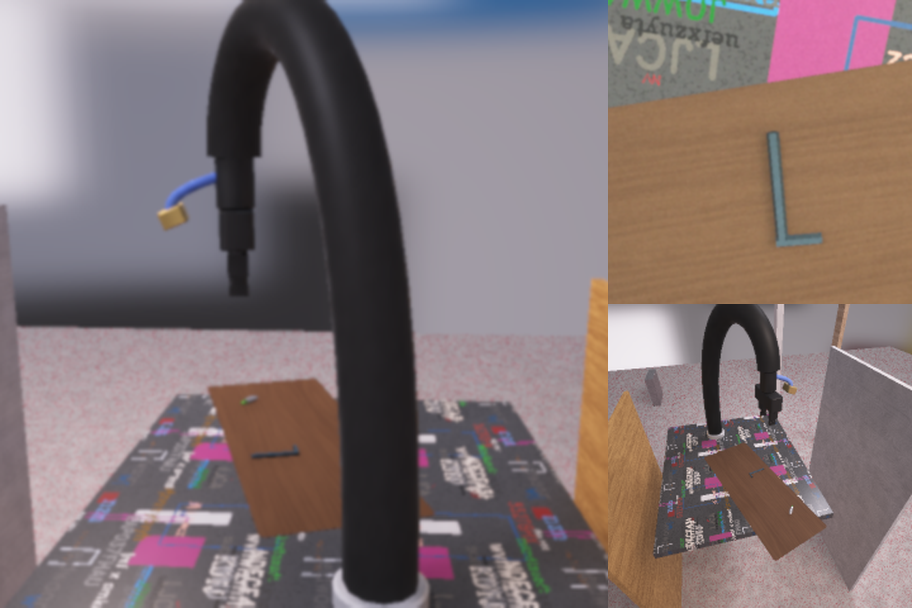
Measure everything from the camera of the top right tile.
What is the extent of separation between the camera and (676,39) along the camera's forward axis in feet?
1.07

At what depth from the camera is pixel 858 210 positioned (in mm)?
352

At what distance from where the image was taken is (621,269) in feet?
1.21

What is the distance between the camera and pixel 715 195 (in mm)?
352

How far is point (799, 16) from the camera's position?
0.32m

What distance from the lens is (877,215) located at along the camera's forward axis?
35.3cm

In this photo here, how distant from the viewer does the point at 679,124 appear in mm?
340

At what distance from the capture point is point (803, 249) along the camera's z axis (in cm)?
36.1

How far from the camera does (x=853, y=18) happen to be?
1.054ft
